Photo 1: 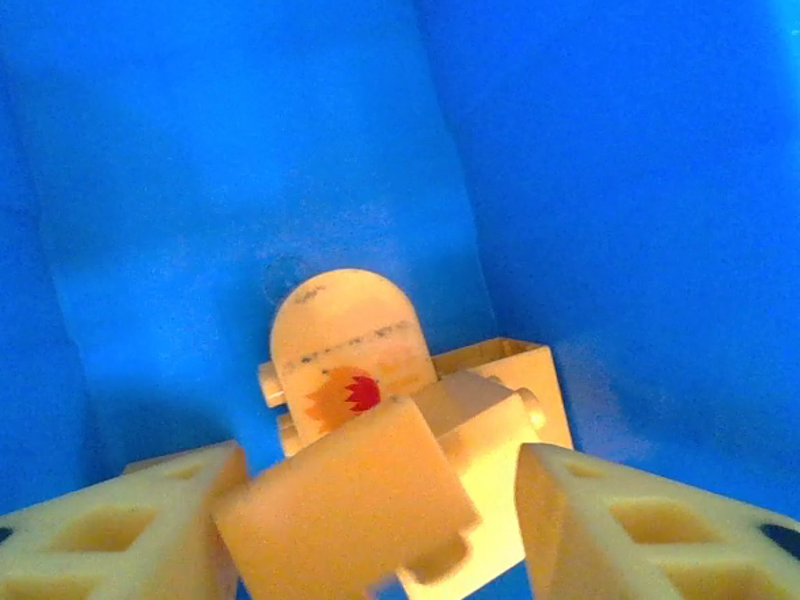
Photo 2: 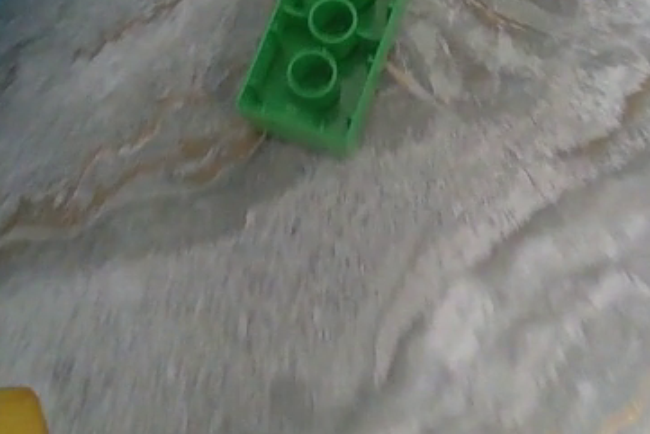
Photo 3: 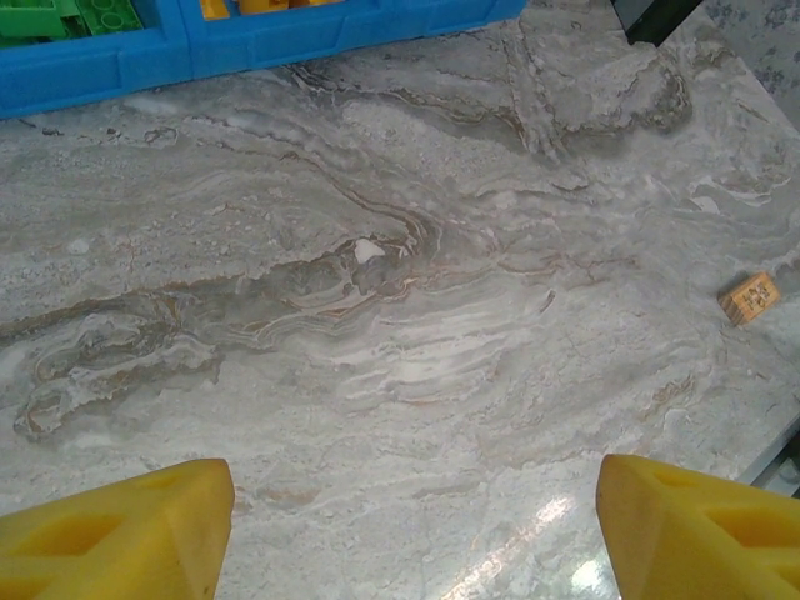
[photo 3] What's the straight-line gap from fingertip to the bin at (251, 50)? Roughly 33.2 cm.
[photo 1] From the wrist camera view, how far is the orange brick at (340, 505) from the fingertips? Roughly 1.8 cm.
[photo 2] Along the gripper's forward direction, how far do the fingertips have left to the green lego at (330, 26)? Roughly 12.6 cm.
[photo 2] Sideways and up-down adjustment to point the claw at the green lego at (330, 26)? Left: 1.1 cm, then up: 2.0 cm.
